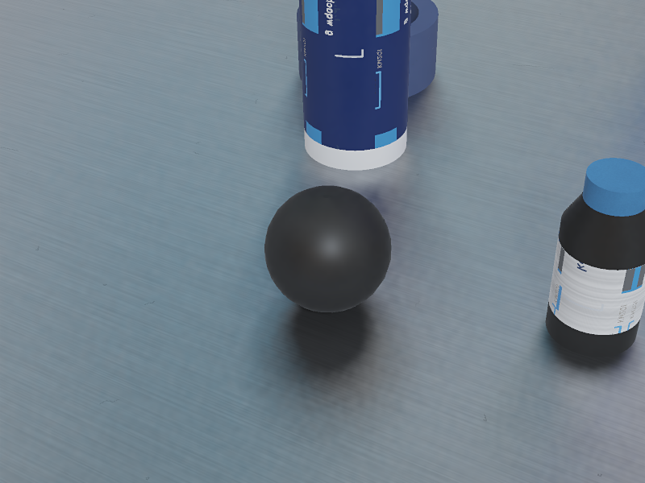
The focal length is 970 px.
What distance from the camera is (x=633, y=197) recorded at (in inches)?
17.39

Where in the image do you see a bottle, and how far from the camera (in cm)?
(601, 262), 45.5 cm

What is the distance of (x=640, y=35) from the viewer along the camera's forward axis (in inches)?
30.88

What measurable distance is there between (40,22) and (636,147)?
50.3cm

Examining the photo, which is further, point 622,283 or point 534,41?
point 534,41

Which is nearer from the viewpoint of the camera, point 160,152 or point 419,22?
point 160,152

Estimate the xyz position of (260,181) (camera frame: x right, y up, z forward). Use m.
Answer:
(-0.040, 0.039, 0.626)

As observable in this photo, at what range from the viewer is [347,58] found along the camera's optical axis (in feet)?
1.92

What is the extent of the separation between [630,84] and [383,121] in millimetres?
219

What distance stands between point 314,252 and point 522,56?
1.168 feet

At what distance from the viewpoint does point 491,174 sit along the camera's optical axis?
626 mm

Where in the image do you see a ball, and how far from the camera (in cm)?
(327,249), 47.8 cm

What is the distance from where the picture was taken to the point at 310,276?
48.3 centimetres

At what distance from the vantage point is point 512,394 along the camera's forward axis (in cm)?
47.1

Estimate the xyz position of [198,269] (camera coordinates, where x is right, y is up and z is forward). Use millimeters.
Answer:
(-70, -16, 554)

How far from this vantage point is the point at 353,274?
1.586 ft

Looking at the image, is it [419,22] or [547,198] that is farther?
[419,22]

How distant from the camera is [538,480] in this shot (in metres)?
0.43

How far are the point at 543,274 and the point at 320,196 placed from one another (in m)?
0.14
